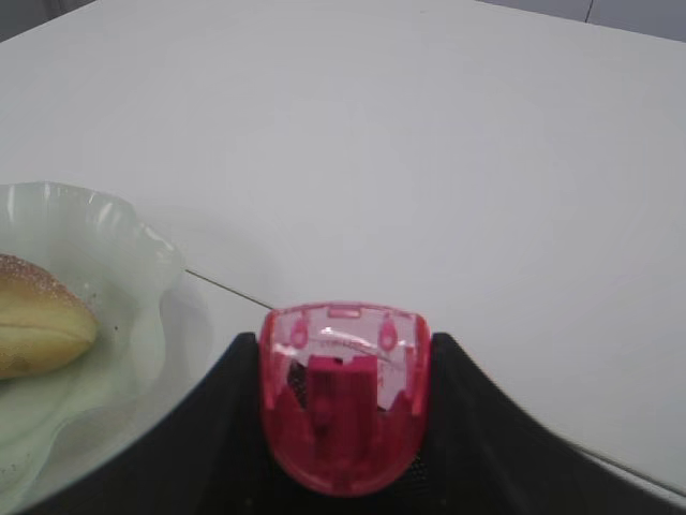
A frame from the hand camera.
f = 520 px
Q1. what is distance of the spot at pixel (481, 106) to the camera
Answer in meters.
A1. 0.504 meters

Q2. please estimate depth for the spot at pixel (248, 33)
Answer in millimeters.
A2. 620 millimeters

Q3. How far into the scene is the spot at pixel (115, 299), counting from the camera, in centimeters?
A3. 32.4 centimeters

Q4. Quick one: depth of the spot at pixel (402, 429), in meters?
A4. 0.104 meters

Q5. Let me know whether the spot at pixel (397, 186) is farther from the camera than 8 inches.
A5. yes

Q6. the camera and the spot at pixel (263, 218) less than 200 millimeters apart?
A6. no

